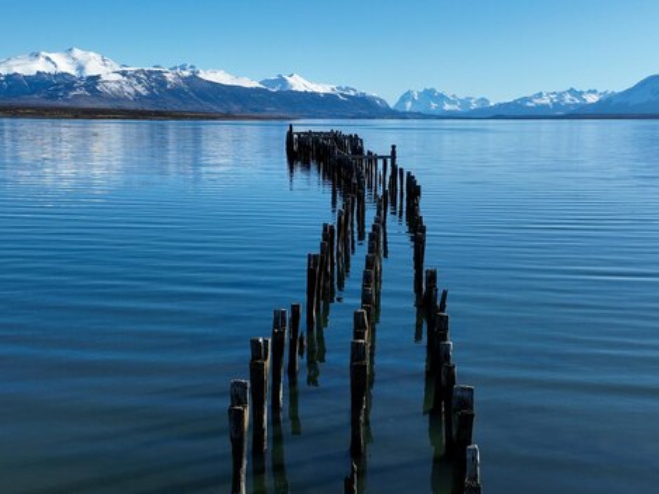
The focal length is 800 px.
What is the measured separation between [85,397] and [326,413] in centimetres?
327

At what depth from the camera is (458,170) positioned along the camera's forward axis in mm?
48751

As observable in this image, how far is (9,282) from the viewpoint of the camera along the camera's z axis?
17037 millimetres

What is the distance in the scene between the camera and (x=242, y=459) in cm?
752

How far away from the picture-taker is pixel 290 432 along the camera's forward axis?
998 centimetres

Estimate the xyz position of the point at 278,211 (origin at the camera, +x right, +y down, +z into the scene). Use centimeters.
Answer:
(-187, -133, 2973)

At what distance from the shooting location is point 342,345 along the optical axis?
13593 mm

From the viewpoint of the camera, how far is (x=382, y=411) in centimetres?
1063

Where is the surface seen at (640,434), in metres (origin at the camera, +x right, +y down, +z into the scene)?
(3.85, 2.33, 9.83)

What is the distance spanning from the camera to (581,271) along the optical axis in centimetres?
1853

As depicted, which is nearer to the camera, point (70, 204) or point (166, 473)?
point (166, 473)

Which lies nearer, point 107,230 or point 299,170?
point 107,230

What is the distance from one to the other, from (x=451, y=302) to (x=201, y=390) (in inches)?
260

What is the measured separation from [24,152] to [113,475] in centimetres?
5329

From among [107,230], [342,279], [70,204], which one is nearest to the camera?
[342,279]

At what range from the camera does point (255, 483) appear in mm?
8813

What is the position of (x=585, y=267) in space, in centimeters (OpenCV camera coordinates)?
(611, 49, 1898)

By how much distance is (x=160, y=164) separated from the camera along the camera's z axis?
50537 mm

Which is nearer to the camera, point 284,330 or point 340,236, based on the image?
point 284,330

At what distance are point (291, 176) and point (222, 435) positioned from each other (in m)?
35.7

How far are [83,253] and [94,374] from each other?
9209 millimetres

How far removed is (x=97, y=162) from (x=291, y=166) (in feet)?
39.7

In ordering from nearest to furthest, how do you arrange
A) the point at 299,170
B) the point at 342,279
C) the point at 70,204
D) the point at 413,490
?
the point at 413,490, the point at 342,279, the point at 70,204, the point at 299,170
